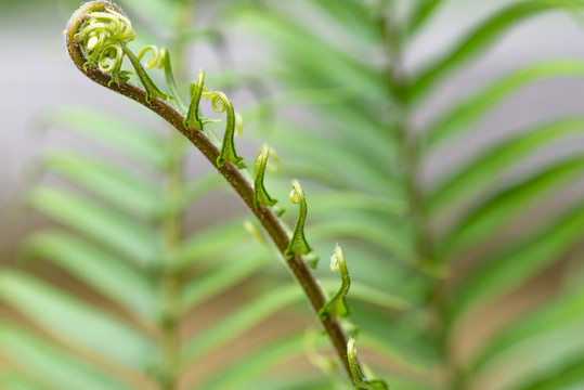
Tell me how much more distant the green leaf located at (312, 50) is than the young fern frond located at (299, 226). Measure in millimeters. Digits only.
203

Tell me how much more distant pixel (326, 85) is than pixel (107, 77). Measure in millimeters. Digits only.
233

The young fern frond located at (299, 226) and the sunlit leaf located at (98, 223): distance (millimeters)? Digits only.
240

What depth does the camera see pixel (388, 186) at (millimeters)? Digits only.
492

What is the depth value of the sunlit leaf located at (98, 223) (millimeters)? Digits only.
507

